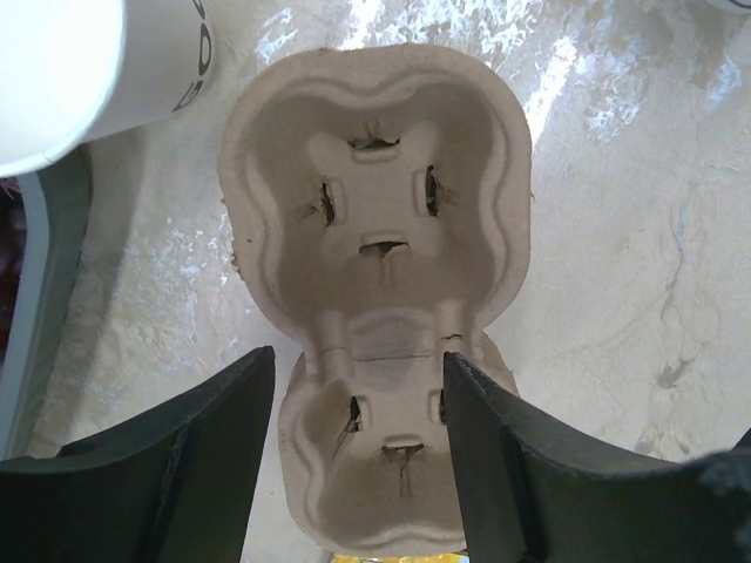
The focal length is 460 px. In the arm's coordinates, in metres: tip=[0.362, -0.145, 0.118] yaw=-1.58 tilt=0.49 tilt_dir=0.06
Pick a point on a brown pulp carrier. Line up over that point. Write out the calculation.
Brown pulp carrier: at (376, 233)
Going straight down, the gripper lands at: (364, 317)
Gap right in the image ≈ 0.003 m
Gap up in the image ≈ 0.025 m
Image right, in the arm's axes = (cos(yaw), sin(yaw)) = (cos(-1.58), sin(-1.58)) = (-0.009, -1.000)
Image up, in the arm's axes = (-sin(yaw), cos(yaw)) = (1.000, -0.009)
Move = gap right × image right + gap up × image up = 0.003 × (-0.009, -1.000) + 0.025 × (1.000, -0.009) = (0.025, -0.003) m
Target = tip + move = (0.362, -0.145) + (0.025, -0.003) = (0.387, -0.148) m
Distance to move = √(0.025² + (-0.003)²) = 0.025 m
Lined up already (within 0.02 m)? 0.025 ≥ 0.02, so no
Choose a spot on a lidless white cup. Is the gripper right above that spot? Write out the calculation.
Lidless white cup: at (70, 70)
Going straight down, the gripper lands at: (364, 317)
Gap right in the image ≈ -0.072 m
Gap up in the image ≈ 0.084 m
Image right, in the arm's axes = (cos(yaw), sin(yaw)) = (cos(-1.58), sin(-1.58)) = (-0.009, -1.000)
Image up, in the arm's axes = (-sin(yaw), cos(yaw)) = (1.000, -0.009)
Move = gap right × image right + gap up × image up = -0.072 × (-0.009, -1.000) + 0.084 × (1.000, -0.009) = (0.085, 0.071) m
Target = tip + move = (0.362, -0.145) + (0.085, 0.071) = (0.447, -0.074) m
Distance to move = √(0.085² + 0.071²) = 0.111 m
Lined up (within 0.02 m)? 0.111 ≥ 0.02, so no
